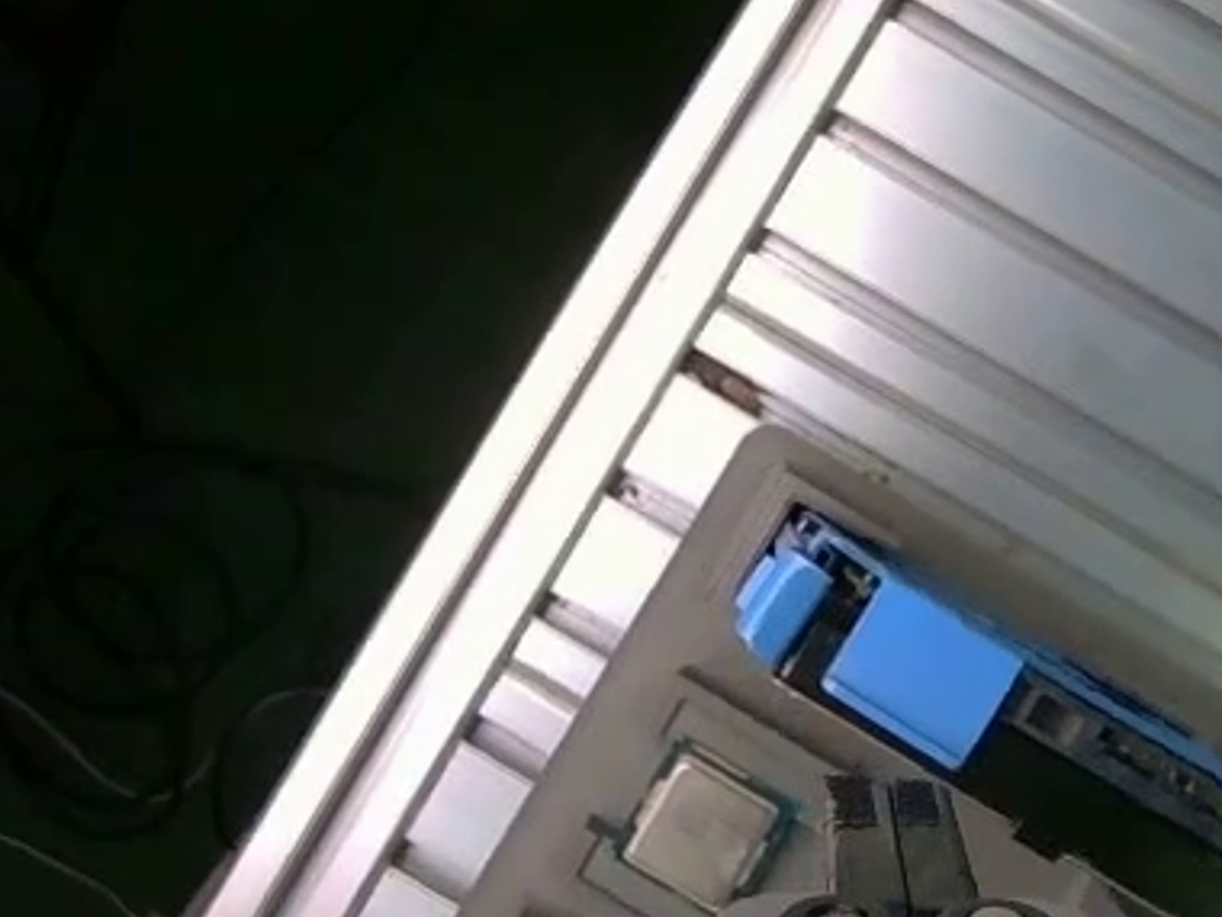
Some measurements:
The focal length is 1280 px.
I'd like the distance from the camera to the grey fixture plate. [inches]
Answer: 13.6 in.
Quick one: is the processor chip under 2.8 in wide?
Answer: Yes.
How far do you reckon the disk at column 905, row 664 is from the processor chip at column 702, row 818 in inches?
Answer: 6.3 in.
